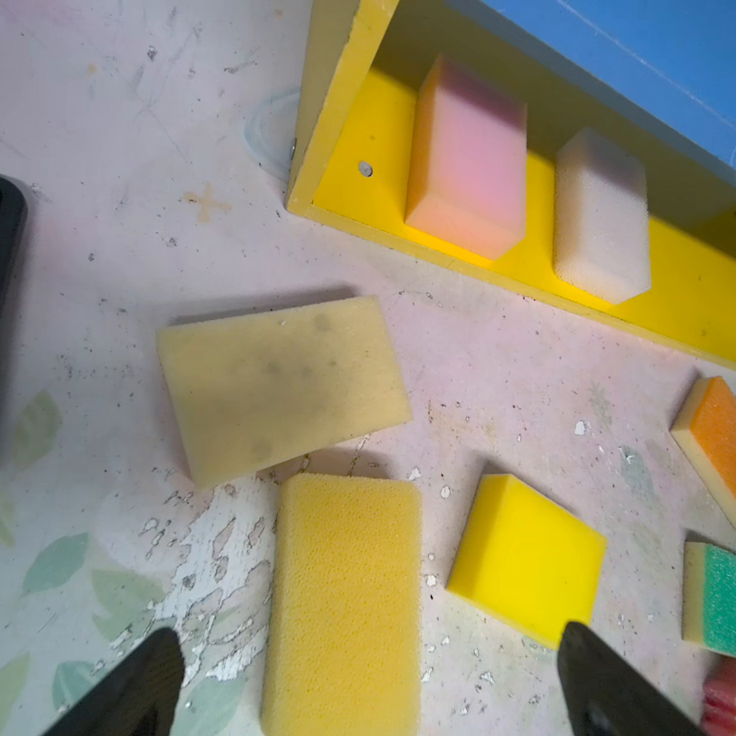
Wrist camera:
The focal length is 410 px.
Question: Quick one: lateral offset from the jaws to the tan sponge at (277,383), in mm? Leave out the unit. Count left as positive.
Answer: 41

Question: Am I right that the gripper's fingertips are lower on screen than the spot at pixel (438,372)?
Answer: yes

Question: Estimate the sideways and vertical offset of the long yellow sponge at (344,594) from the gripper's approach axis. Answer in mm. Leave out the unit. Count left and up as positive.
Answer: [8, -72]

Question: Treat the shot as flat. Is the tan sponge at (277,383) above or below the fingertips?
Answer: above

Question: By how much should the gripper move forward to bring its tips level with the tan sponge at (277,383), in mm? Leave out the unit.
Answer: 123

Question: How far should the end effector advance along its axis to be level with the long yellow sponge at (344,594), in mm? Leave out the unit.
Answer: 73

